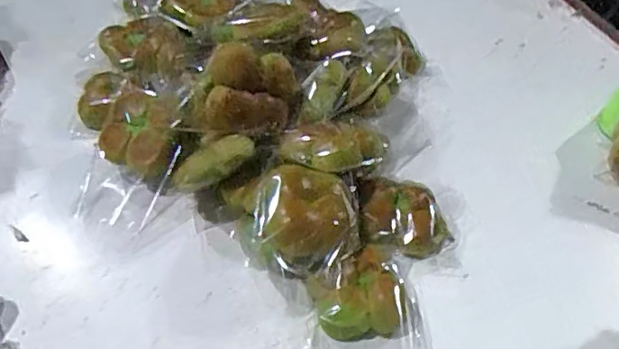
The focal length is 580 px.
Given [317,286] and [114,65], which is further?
[114,65]

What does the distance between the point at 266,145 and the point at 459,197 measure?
25.7 centimetres

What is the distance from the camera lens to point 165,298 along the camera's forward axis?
0.622m

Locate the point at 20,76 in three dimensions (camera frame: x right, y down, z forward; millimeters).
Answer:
(-449, -150, 911)

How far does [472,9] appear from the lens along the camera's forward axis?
104.1 cm

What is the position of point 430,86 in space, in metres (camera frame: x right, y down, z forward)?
(0.180, -0.129, 0.884)

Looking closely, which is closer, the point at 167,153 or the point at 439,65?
the point at 167,153

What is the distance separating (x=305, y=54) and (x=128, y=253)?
0.337 m

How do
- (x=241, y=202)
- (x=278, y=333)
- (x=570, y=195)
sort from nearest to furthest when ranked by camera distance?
(x=278, y=333), (x=241, y=202), (x=570, y=195)

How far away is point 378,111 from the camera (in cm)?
76.0

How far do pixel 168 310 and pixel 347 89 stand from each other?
1.134ft

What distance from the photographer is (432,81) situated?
895 millimetres

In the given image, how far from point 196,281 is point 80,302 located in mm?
127

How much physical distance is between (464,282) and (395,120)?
23.9cm

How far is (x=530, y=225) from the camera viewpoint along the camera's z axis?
2.364ft

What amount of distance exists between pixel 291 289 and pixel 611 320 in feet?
1.148

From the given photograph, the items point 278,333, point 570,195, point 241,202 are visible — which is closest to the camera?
point 278,333

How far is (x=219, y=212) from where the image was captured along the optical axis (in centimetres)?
68.0

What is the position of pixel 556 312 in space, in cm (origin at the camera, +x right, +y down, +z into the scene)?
(27.1, 15.2, 62.9)

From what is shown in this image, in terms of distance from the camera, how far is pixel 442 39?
978 millimetres

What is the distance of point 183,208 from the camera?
0.694m

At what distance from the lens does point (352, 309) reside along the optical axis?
23.30 inches
